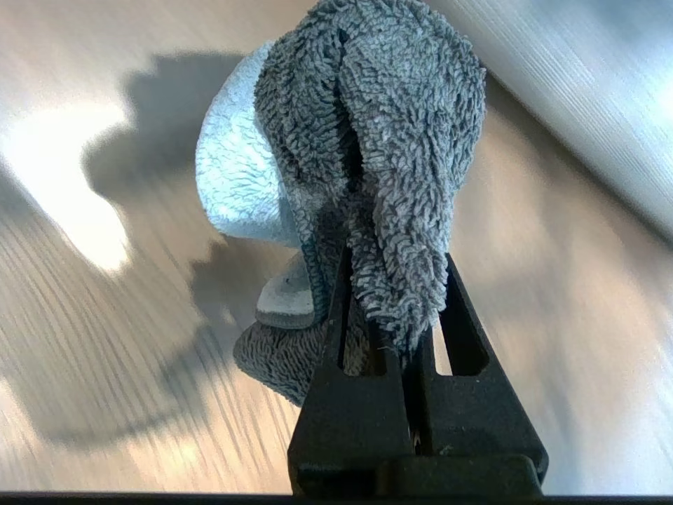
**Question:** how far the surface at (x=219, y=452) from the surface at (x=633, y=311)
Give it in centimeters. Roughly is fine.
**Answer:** Close to 40cm.

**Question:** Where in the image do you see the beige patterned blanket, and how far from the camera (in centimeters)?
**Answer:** I'd need a view that shows the beige patterned blanket, and this one doesn't.

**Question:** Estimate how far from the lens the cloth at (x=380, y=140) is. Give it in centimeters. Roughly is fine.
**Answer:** Looks like 10cm.

